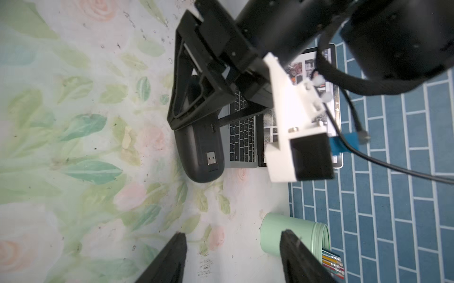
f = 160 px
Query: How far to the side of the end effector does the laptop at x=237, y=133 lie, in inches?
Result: Right by 0.7 in.
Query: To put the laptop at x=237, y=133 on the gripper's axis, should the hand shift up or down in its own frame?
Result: Down.
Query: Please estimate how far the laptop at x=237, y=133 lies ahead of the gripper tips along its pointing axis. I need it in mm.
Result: Approx. 303 mm.
